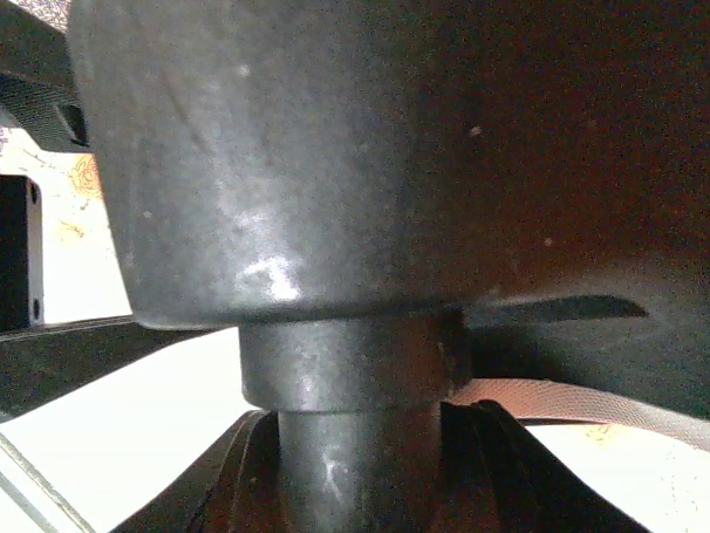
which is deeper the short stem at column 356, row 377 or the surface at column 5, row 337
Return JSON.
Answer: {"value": "surface at column 5, row 337"}
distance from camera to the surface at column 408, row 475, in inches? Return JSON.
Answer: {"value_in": 2.5}
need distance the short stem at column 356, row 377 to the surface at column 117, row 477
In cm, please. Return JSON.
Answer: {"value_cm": 27.4}
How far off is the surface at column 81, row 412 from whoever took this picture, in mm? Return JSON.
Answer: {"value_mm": 269}
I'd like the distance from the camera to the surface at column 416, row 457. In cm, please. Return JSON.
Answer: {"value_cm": 6.6}
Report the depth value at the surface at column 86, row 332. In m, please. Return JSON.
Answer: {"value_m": 0.122}
